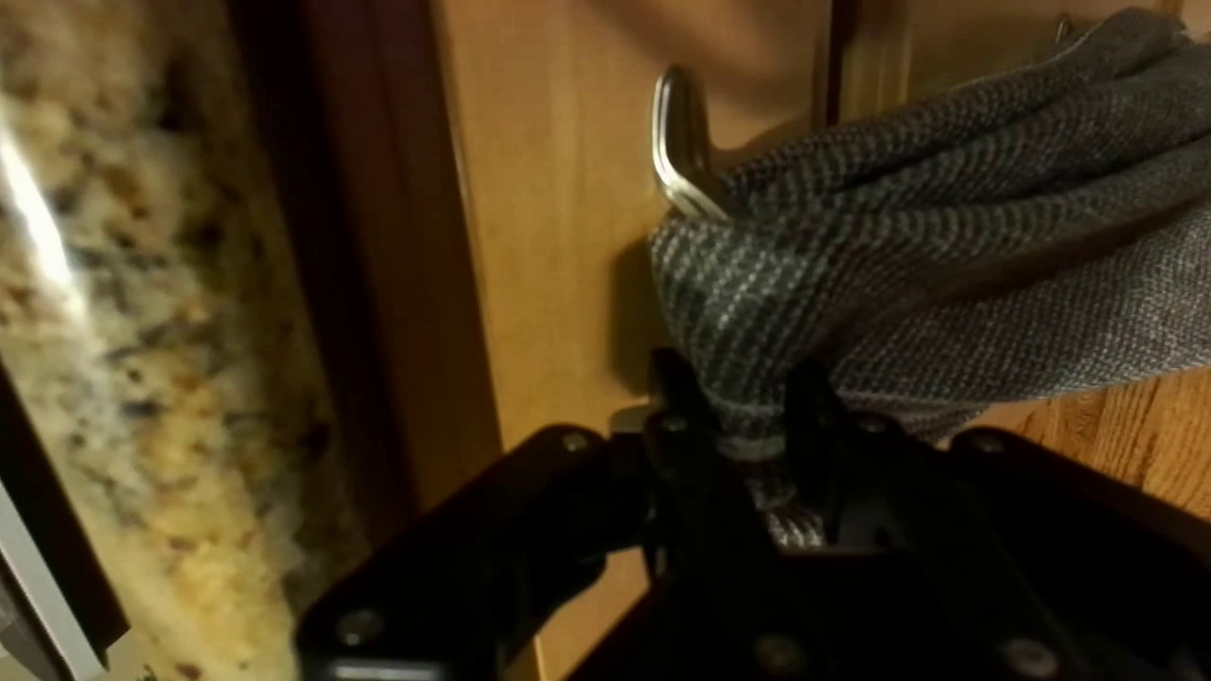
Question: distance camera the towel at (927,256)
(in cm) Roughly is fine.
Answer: Close to 16 cm.

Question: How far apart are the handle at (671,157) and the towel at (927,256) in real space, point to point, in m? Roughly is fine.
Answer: Roughly 0.06 m in a straight line.

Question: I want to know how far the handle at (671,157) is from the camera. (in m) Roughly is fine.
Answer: I'd estimate 0.16 m.

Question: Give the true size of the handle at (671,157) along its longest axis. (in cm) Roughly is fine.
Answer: About 3 cm, I think.

